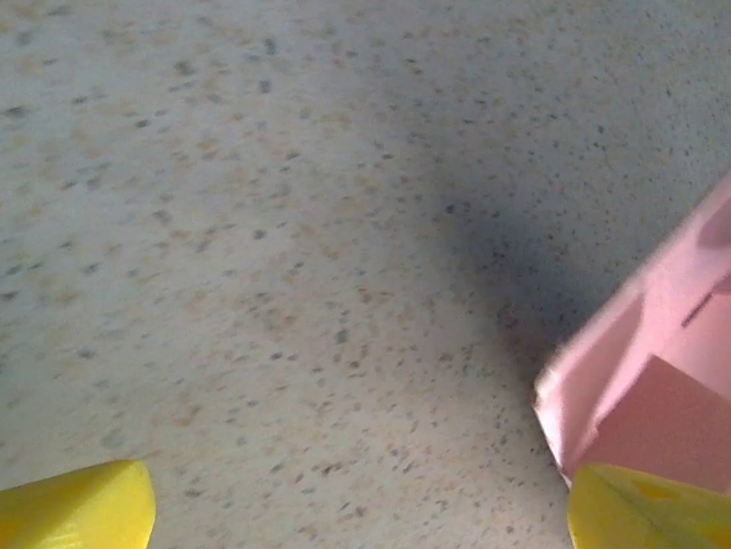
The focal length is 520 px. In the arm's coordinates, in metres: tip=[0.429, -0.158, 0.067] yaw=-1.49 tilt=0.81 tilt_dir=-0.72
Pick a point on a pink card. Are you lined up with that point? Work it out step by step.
Pink card: pixel (664, 386)
Going straight down, the gripper lands at: (236, 437)
Error right in the picture: about 0.117 m
Error up in the picture: about 0.012 m
Picture right, in the arm's axes = (cos(yaw), sin(yaw)) = (cos(-1.49), sin(-1.49)) = (0.081, -0.997)
Picture up, in the arm's axes = (-sin(yaw), cos(yaw)) = (0.997, 0.081)
Move = error right * picture right + error up * picture up = 0.117 * (0.081, -0.997) + 0.012 * (0.997, 0.081) = (0.021, -0.116) m
New position = tip + move = (0.429, -0.158) + (0.021, -0.116) = (0.450, -0.274) m
Length of the move = sqrt(0.021^2 + (-0.116)^2) = 0.118 m
Lined up (within 0.02 m)? 0.118 >= 0.02, so no
